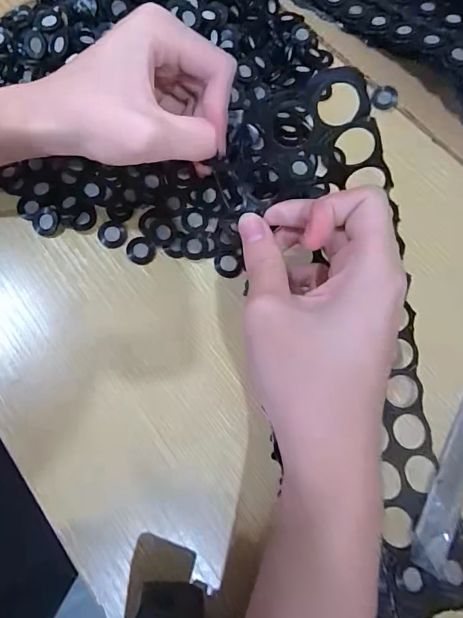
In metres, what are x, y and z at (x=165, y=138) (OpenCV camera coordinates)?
(-0.032, -0.080, 0.181)

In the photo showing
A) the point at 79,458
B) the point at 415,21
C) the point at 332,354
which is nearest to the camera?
the point at 332,354

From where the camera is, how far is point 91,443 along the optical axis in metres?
0.247

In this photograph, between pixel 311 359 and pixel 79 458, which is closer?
pixel 311 359

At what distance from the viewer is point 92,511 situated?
24.2 cm

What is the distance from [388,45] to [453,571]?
13.75 inches

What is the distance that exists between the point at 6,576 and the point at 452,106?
0.510 metres

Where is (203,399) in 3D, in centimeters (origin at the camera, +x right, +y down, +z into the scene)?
(-2.0, 5.1, 26.2)

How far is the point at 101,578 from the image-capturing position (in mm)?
235

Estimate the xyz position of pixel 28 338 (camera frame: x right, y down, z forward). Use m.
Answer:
(-0.129, 0.018, 0.255)

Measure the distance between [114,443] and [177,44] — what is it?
8.56 inches

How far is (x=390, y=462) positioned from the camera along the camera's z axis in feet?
0.902

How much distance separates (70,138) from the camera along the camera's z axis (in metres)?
0.184

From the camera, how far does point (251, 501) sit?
0.257m

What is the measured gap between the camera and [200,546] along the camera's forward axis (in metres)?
0.247

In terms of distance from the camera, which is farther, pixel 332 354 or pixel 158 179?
pixel 158 179

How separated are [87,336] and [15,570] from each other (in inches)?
9.14

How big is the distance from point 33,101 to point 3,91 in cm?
2.1

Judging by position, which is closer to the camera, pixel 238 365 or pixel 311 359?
pixel 311 359

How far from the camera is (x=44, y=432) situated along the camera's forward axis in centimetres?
24.1

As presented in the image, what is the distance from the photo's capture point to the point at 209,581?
24.4cm

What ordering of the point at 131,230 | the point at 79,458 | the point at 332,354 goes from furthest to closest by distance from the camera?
1. the point at 131,230
2. the point at 79,458
3. the point at 332,354

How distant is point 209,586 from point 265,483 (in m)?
0.056
